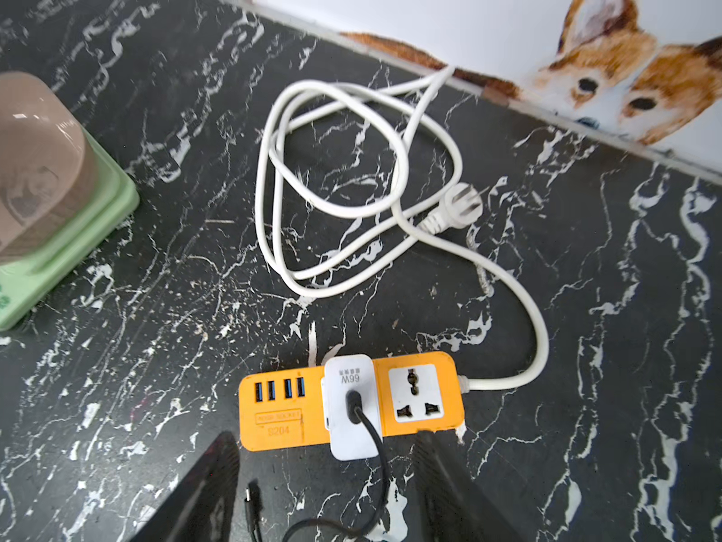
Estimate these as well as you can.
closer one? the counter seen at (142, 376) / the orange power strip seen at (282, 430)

The orange power strip, by the look of it.

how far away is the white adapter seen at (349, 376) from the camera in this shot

I'd estimate 6.7 inches.

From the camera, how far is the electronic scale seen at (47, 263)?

9.3 inches from the camera.

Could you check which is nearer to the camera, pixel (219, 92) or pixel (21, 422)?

Should be pixel (21, 422).

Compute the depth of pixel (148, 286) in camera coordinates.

Looks like 10.3 inches.

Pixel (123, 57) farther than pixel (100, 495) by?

About 4.2 inches further away.

